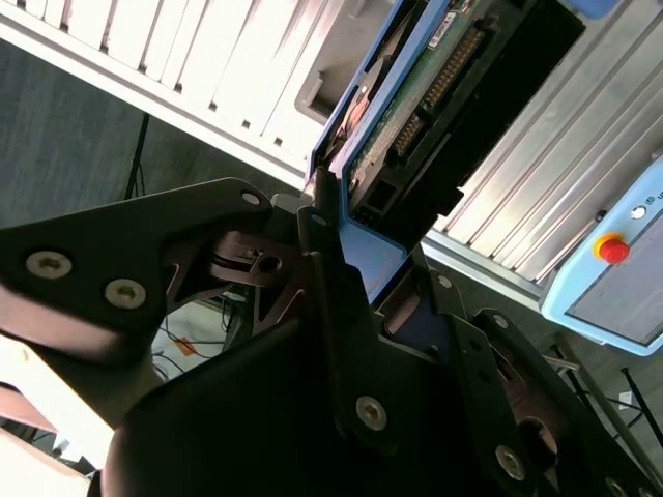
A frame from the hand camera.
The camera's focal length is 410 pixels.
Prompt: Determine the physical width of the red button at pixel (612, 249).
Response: roughly 3.5 cm

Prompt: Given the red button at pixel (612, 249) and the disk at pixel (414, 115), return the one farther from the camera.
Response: the red button

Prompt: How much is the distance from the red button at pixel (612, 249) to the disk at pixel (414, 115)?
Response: roughly 47.2 cm

